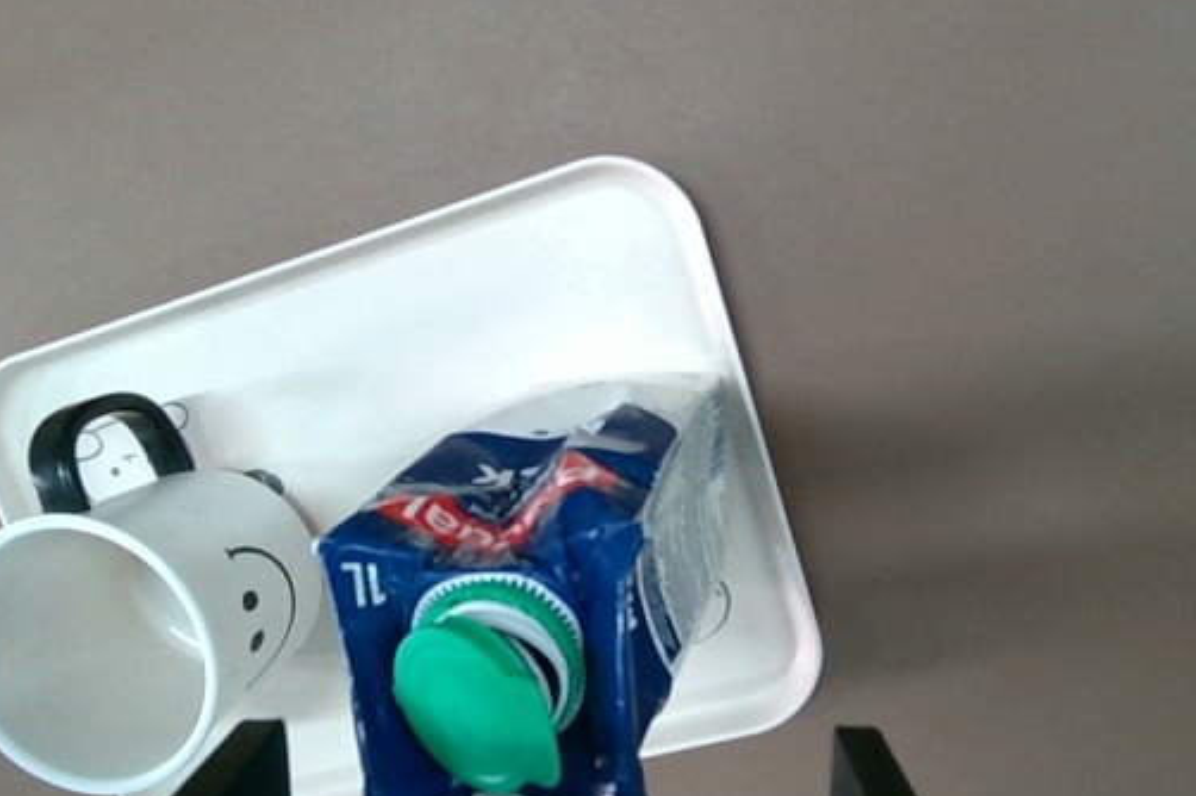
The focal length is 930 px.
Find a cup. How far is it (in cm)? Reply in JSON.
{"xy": [117, 623], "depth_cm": 34.4}
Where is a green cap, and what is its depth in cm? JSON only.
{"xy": [468, 694], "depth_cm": 15.1}
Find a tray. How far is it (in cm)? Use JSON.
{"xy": [320, 368], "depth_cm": 35.8}
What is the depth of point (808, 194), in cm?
32.5
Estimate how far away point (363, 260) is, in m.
0.35
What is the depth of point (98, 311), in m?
0.37
